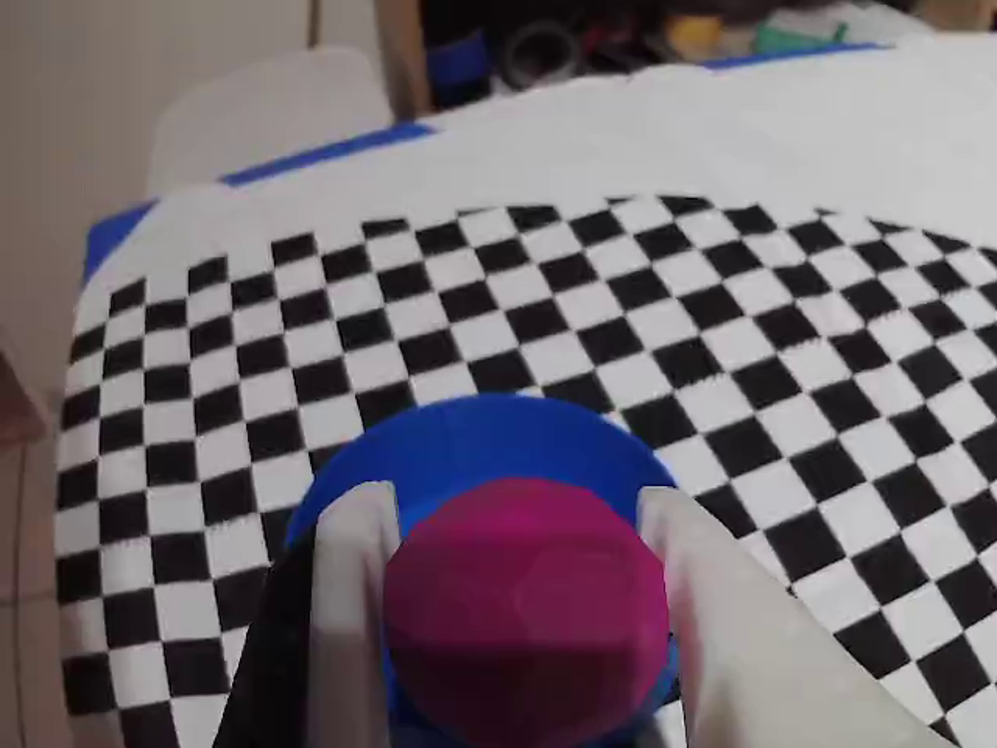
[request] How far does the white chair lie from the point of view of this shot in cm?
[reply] Roughly 87.3 cm from the viewpoint.
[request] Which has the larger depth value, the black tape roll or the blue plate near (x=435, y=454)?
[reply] The black tape roll is further.
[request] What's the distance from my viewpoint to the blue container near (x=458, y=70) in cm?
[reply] Looks like 98.9 cm.
